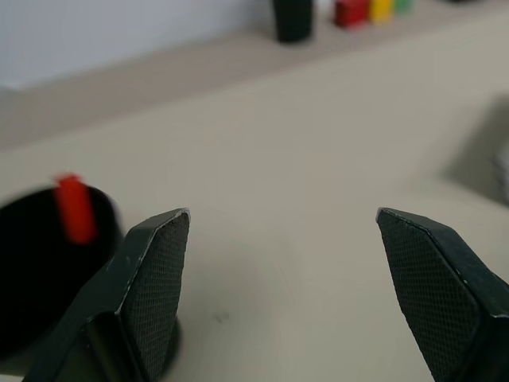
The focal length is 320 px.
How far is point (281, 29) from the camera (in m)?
0.463
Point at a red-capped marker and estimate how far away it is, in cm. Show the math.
Pixel: (75, 209)
Edges: (68, 174), (82, 243)
Size in the image = √((82 - 68)² + (243 - 174)²) = 70 px
Real size ≈ 3.2 cm
Distance = focal length · real size / size in the image = 320 · 3.2 / 70 = 14.6 cm
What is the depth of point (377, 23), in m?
0.490
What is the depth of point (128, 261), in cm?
6.7
